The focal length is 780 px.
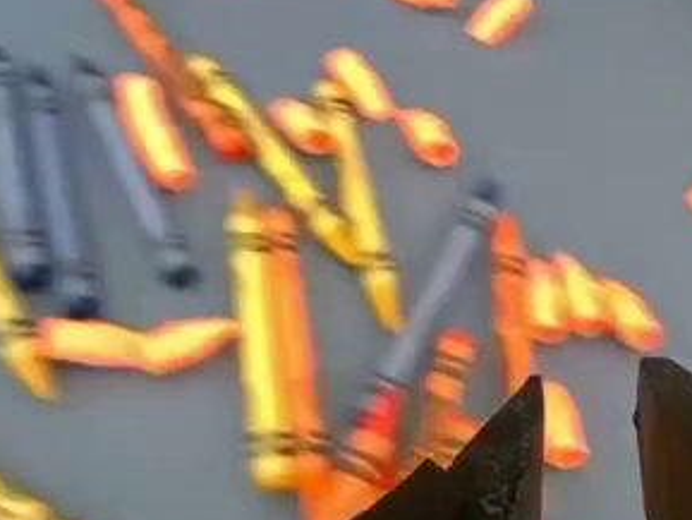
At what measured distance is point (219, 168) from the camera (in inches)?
10.06

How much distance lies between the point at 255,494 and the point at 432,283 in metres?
0.074

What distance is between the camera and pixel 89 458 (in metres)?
0.209

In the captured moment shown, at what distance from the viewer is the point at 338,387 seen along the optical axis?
0.218 metres

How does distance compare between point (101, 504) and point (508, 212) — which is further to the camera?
point (508, 212)

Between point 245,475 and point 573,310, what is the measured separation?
0.331ft

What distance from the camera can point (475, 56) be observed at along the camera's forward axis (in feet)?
0.933

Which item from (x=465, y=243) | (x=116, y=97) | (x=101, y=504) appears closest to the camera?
(x=101, y=504)

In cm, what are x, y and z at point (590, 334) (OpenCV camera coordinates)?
(7.3, 2.2, 22.4)

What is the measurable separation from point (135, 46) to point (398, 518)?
0.249 meters

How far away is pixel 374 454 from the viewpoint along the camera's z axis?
0.197m

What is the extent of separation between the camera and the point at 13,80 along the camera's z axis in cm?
26.9

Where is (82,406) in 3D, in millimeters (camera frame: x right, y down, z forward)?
(-66, 38, 216)

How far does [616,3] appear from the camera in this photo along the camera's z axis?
11.91 inches

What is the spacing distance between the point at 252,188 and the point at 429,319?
0.072 meters

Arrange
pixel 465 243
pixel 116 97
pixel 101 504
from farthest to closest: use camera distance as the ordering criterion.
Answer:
pixel 116 97 → pixel 465 243 → pixel 101 504

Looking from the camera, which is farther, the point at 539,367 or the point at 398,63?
the point at 398,63

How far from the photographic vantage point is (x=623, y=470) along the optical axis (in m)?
0.204

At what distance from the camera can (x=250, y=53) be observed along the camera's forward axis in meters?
0.282

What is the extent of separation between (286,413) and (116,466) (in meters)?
0.043

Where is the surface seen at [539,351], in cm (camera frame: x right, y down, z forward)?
(5.7, 2.7, 22.2)

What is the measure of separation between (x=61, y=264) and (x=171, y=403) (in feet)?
0.166

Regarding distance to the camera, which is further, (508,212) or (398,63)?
(398,63)
